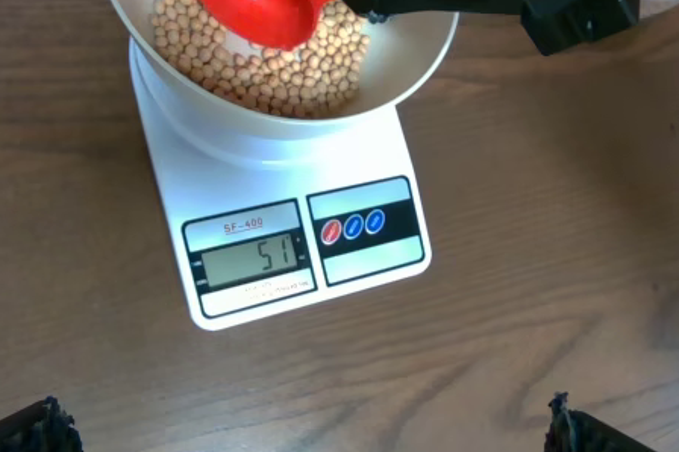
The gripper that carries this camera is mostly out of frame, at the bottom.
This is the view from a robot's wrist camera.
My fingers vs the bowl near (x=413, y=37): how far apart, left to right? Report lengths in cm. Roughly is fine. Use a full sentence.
Seen from the wrist camera, the bowl near (x=413, y=37) is offset from the fingertips by 5 centimetres right.

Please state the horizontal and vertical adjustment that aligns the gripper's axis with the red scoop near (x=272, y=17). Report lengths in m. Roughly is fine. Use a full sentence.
Aligning the claw with the red scoop near (x=272, y=17) in the tool frame takes 0.02 metres left and 0.07 metres up.

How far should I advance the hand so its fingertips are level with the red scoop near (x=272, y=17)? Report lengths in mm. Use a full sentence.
The fingertips would draw level with the red scoop near (x=272, y=17) after a forward move of 197 millimetres.

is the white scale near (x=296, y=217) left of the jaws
Yes.

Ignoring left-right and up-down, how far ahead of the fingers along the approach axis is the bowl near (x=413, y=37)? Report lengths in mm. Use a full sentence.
Ignoring sideways offset, the bowl near (x=413, y=37) is ahead of the fingertips along the gripper's axis by 204 millimetres.

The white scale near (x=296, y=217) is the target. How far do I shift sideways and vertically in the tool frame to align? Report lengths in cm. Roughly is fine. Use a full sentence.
In the gripper's frame, pointing the fingers straight at the white scale near (x=296, y=217) calls for a shift of 1 centimetre left and 3 centimetres down.

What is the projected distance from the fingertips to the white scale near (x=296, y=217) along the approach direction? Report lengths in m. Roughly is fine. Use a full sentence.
Only counting the approach direction, the white scale near (x=296, y=217) is forward of the fingertip plane by 0.20 metres.

